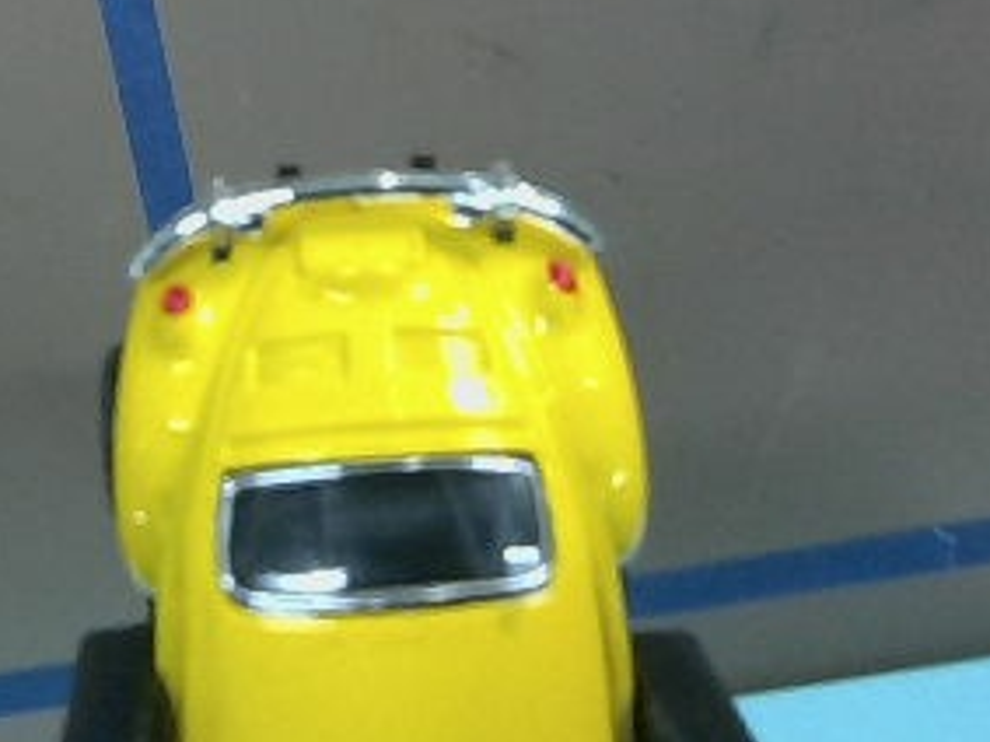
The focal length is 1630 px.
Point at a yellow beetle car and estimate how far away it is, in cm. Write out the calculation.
Pixel: (383, 491)
Endpoints: (138, 574), (617, 574)
Size in pixels = 617 - 138 = 479 px
True size ≈ 4.3 cm
Depth = focal length * true size / size in pixels = 1630 * 4.3 / 479 = 14.6 cm
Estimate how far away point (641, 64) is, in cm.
29.8
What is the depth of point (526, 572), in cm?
13.4
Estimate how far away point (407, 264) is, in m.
0.149
